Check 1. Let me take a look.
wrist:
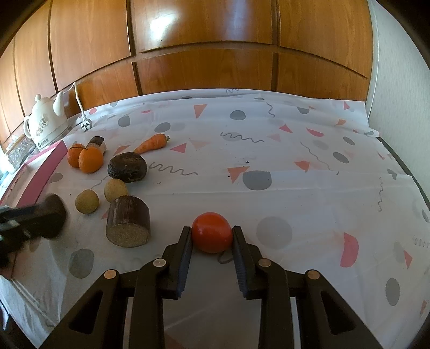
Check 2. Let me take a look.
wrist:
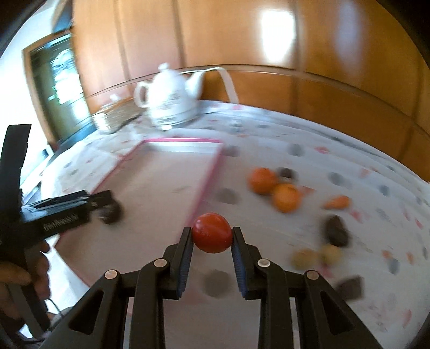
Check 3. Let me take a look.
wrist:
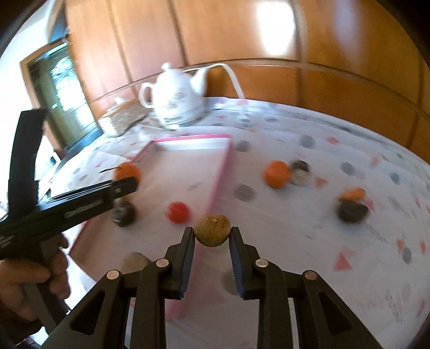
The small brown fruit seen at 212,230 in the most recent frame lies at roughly 11.0 cm from the camera.
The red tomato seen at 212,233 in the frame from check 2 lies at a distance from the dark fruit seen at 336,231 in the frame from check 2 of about 16.0 cm.
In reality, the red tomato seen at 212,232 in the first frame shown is 2.7 cm wide.
